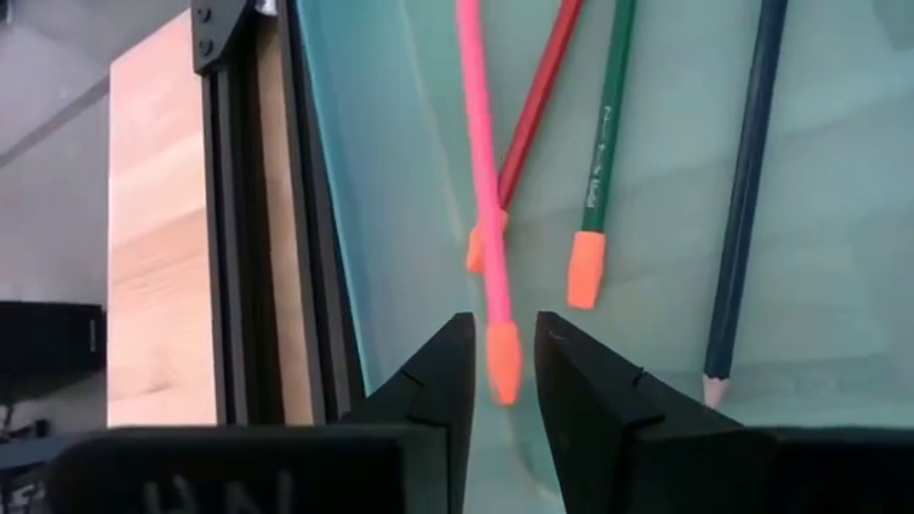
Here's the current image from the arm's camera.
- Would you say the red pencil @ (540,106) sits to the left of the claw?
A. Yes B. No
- B
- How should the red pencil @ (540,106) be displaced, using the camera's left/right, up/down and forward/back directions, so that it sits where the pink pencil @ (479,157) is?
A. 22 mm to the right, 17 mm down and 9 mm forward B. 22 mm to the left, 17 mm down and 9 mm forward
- B
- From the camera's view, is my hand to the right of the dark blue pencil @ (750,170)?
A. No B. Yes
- A
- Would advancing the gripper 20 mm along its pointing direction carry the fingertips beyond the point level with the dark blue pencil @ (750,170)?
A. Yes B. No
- B
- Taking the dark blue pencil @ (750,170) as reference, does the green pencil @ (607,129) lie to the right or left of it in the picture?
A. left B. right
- A
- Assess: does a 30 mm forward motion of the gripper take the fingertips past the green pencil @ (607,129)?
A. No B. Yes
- A
